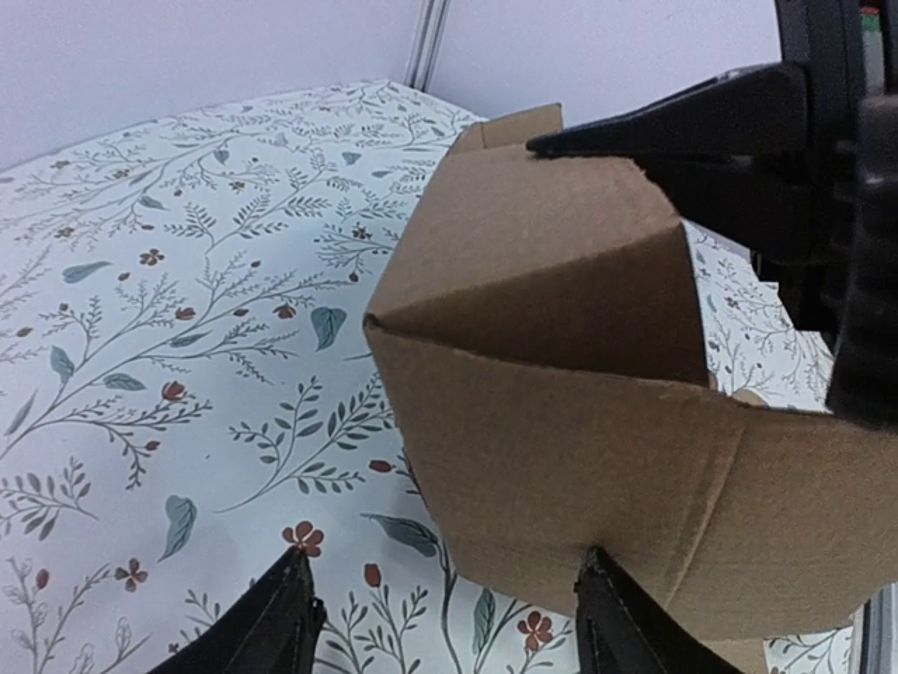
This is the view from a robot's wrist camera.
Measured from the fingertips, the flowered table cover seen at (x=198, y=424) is 14 cm away.
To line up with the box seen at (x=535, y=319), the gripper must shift right.
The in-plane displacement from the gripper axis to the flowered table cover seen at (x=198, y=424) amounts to 11 cm left and 3 cm down.
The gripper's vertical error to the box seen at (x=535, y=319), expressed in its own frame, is 6 cm up.
